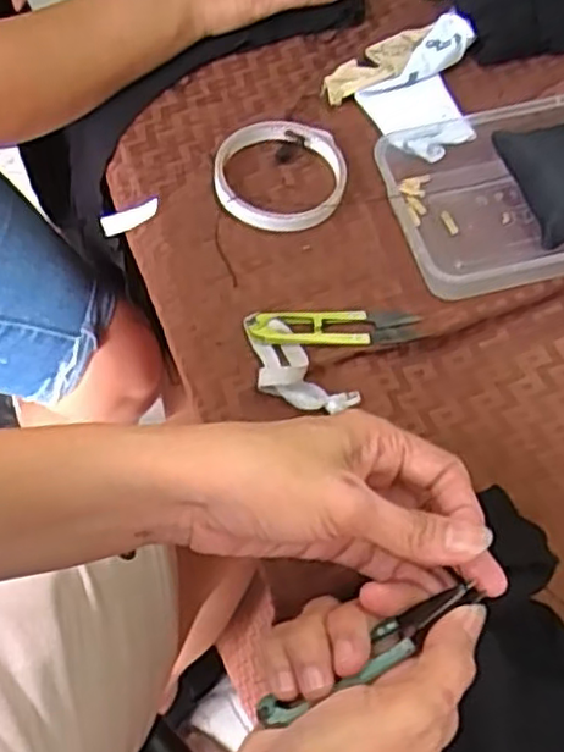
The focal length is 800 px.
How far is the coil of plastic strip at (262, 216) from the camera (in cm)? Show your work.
Opposite edges: (213, 176), (347, 176)
True size ≈ 8.7 cm
Size in the image = 347 - 213 = 134 px
Depth = focal length × true size / size in the image = 800 × 8.7 / 134 = 51.9 cm
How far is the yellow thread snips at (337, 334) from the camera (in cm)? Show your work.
Opposite edges: (244, 328), (416, 328)
True size ≈ 10.1 cm
Size in the image = 416 - 244 = 172 px
Depth = focal length × true size / size in the image = 800 × 10.1 / 172 = 47.0 cm
